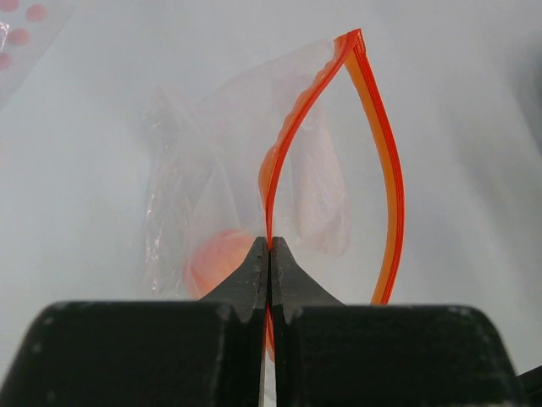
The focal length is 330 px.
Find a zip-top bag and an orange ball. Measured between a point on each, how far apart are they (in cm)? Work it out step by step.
Zip-top bag: pixel (195, 170), depth ≈ 36.1 cm
Orange ball: pixel (216, 259), depth ≈ 33.2 cm
Gap across the image ≈ 9.4 cm
Depth gap = 36.1 - 33.2 = 2.9 cm
Straight-line distance = √(gap across the image² + depth gap²) = √(9.4² + 2.9²) = 9.8 cm
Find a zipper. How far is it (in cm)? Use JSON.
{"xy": [385, 161], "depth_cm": 38.5}
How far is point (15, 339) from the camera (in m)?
0.310
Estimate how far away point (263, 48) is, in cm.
41.9
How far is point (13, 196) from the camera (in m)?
0.349
